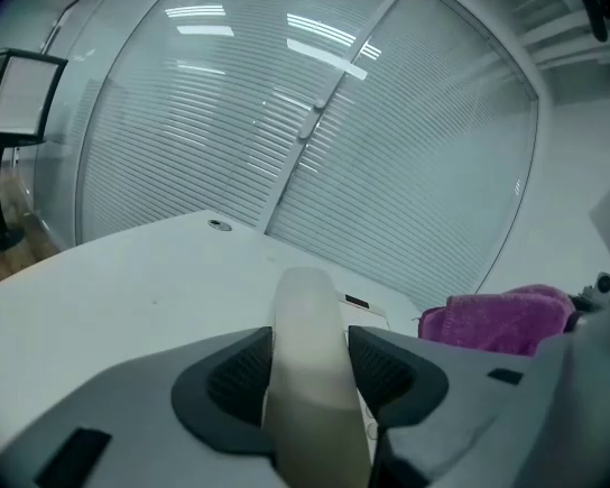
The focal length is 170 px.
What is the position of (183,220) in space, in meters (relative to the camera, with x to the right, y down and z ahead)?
(-0.299, -0.058, 0.368)

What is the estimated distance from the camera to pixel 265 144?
475 mm

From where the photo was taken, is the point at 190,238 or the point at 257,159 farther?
the point at 257,159

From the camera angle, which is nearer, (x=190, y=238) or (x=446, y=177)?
(x=190, y=238)

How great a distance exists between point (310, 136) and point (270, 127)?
0.409 ft

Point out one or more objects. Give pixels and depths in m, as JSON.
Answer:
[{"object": "handset", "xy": [308, 397], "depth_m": 0.068}]

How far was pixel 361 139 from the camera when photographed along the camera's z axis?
1.585ft

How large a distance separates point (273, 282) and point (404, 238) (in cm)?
51.9

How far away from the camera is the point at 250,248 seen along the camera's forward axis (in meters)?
0.403

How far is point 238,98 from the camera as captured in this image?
42.7 centimetres

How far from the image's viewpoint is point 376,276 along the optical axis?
625 millimetres

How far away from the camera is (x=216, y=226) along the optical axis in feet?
1.412

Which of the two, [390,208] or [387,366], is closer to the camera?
[387,366]

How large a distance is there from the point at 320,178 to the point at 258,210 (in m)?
0.222

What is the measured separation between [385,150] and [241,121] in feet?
1.553

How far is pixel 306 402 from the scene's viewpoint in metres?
0.066

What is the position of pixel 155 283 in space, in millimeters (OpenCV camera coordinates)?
(-189, 49, 174)

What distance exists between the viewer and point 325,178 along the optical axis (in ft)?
1.714
